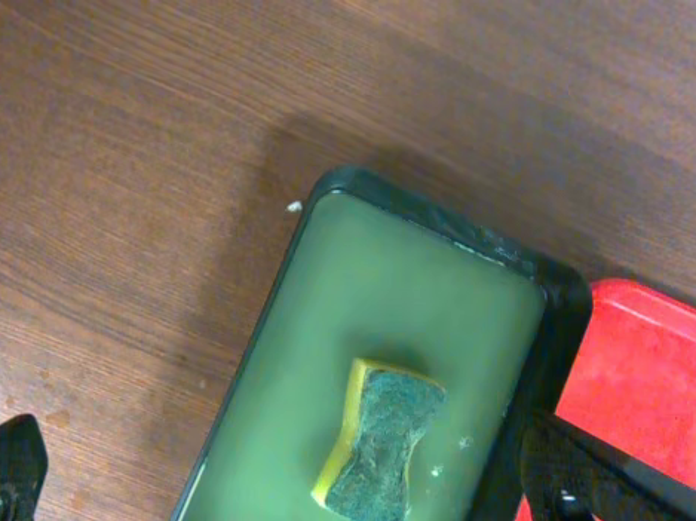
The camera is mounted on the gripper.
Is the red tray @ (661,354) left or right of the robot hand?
right
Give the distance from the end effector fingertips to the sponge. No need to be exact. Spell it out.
two hundred eleven millimetres
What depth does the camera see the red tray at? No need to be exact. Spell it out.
three hundred thirty-nine millimetres
